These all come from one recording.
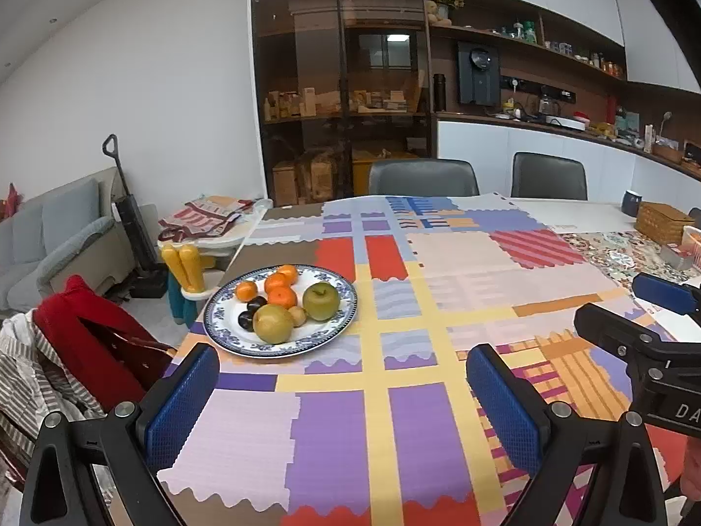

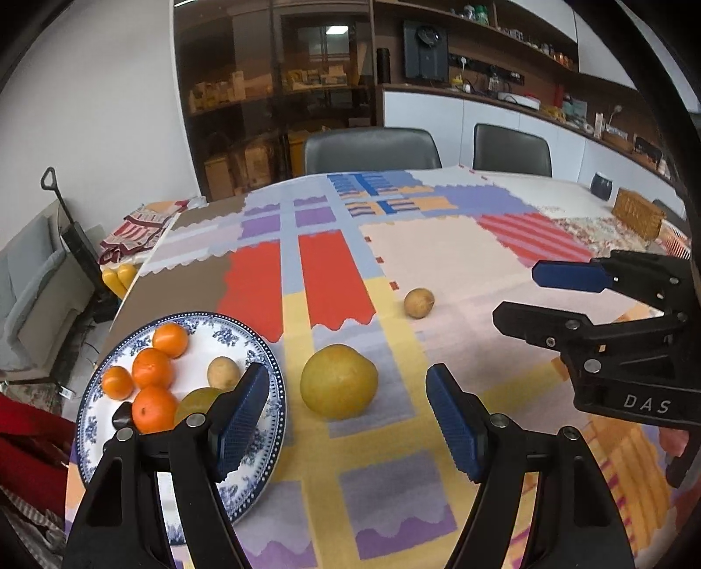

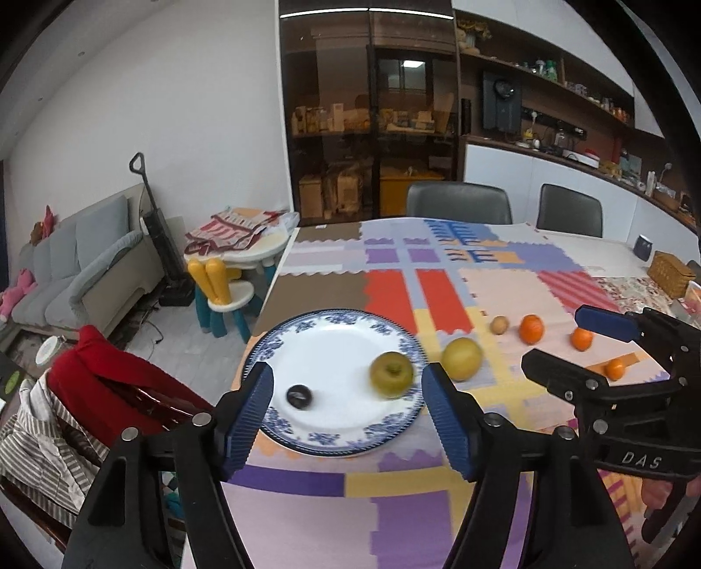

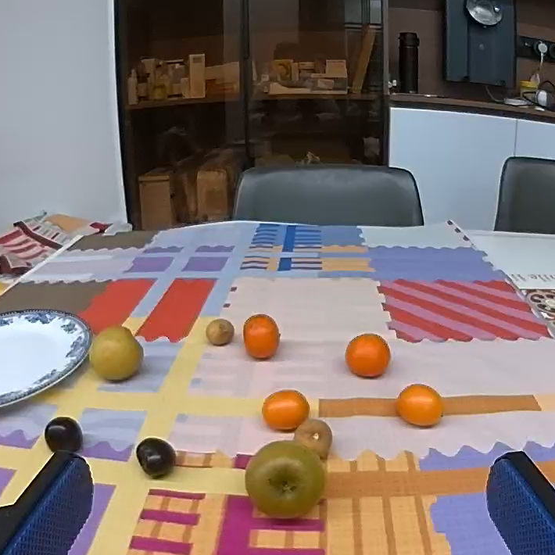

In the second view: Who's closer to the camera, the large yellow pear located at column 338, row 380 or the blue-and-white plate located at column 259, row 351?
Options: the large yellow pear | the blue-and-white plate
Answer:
the large yellow pear
